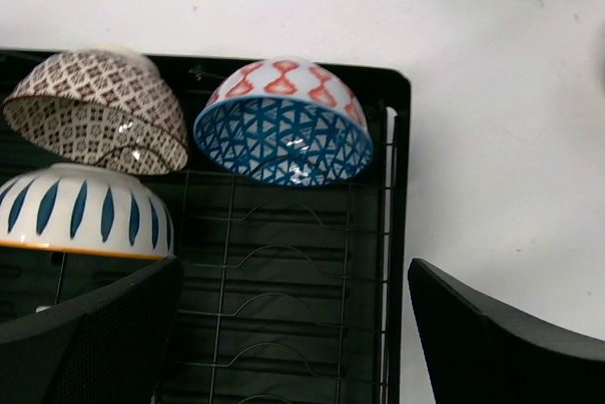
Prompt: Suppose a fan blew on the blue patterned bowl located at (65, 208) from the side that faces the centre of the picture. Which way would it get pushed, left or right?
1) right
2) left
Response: 2

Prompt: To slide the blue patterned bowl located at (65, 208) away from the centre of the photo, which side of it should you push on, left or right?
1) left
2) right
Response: 2

